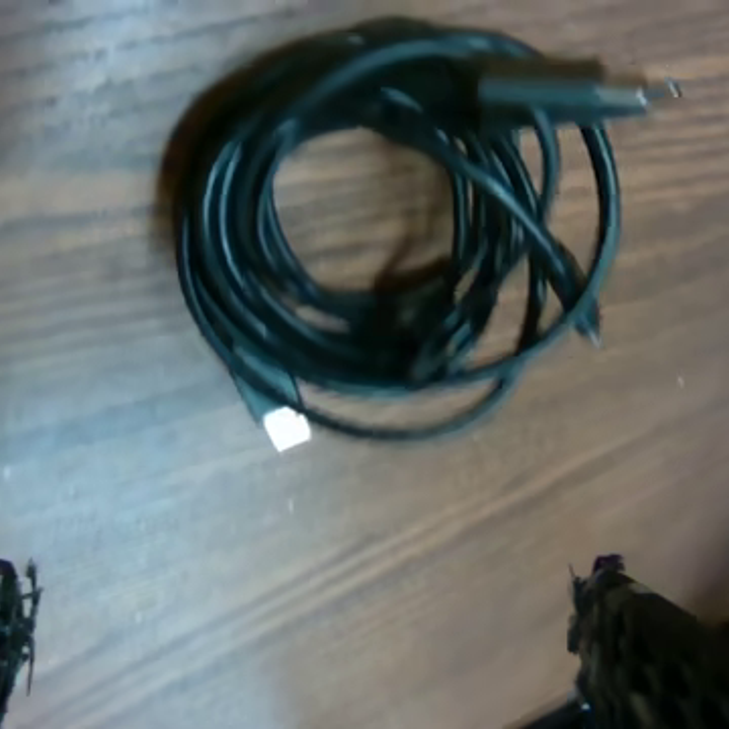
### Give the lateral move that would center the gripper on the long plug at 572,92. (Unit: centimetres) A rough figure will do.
5 centimetres to the right

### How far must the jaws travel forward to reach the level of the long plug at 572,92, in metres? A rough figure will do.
0.05 metres

